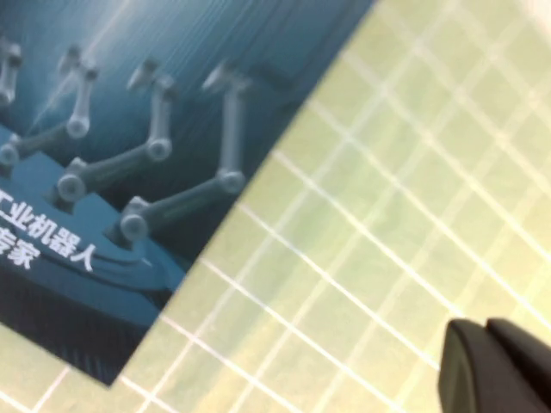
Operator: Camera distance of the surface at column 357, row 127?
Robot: around 34.1cm
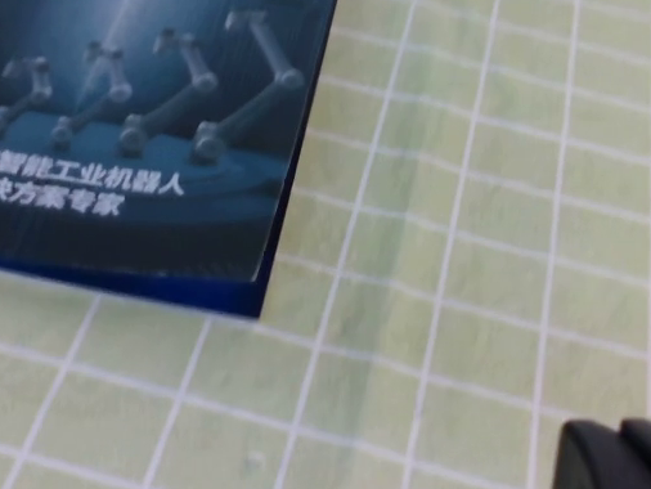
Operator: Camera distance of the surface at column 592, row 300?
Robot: around 36.3cm
